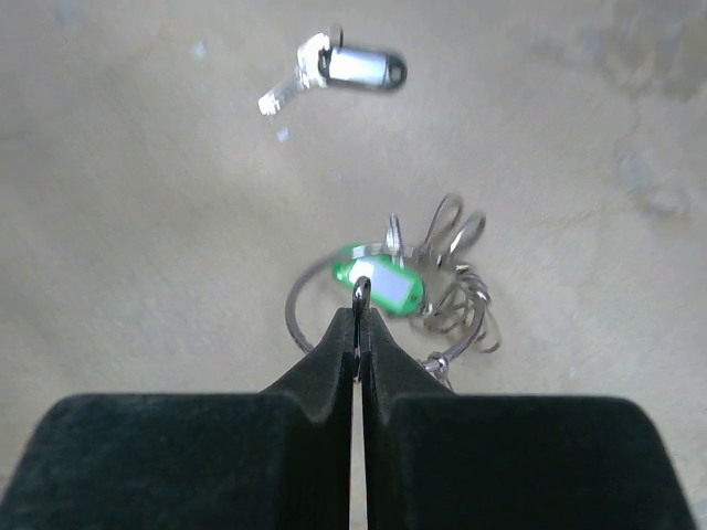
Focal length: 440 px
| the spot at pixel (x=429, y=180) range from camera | 9.0 inches |
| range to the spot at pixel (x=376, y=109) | 9.2 inches |
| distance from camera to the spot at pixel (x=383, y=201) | 8.9 inches |
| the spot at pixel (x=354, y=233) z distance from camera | 8.9 inches |
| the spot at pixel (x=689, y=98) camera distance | 8.9 inches |
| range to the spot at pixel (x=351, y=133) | 9.2 inches |
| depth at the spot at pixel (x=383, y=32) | 9.4 inches |
